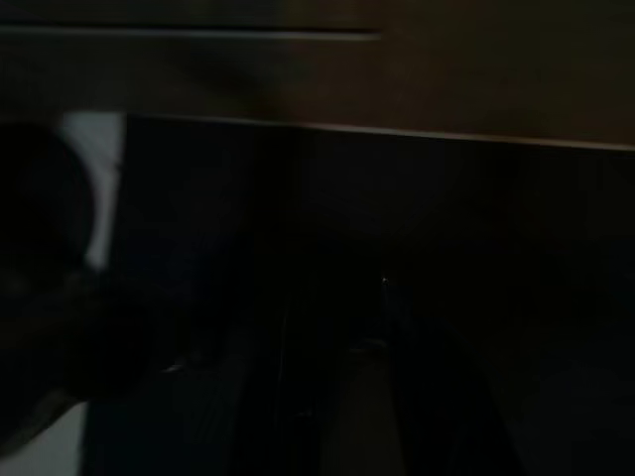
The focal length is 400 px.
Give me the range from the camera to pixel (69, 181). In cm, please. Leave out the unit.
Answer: 80.2
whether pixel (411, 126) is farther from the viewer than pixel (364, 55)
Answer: yes
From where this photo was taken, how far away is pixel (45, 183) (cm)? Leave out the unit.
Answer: 81.0
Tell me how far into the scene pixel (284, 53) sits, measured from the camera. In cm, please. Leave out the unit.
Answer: 39.8
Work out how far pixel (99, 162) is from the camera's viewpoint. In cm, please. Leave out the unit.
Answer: 78.8
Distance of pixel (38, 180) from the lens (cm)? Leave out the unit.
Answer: 81.7
